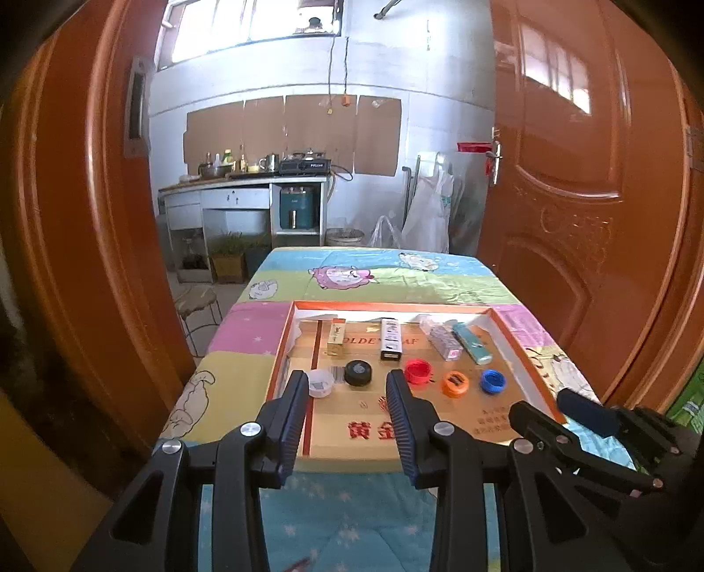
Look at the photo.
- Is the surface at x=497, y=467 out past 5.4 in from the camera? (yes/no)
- No
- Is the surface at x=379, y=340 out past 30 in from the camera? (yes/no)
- No
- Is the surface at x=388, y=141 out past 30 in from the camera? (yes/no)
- Yes
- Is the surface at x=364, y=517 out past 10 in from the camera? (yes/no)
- No
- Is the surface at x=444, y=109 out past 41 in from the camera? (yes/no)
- Yes
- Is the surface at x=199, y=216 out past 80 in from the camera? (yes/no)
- No
